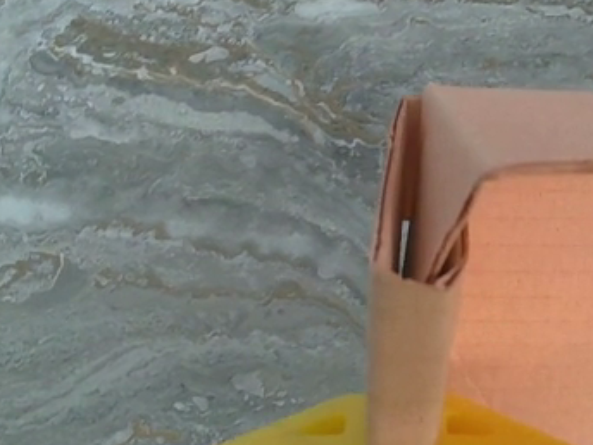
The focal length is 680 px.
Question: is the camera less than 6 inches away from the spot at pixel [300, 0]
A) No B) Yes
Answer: A) No

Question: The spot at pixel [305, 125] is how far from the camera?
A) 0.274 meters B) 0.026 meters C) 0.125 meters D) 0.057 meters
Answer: A) 0.274 meters

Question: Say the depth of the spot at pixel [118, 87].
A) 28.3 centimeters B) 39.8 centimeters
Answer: A) 28.3 centimeters

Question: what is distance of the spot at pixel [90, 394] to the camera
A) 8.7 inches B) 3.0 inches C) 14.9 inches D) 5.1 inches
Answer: A) 8.7 inches

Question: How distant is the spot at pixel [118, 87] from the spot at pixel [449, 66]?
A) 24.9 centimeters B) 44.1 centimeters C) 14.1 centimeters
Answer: C) 14.1 centimeters

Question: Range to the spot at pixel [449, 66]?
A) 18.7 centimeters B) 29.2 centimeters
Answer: B) 29.2 centimeters

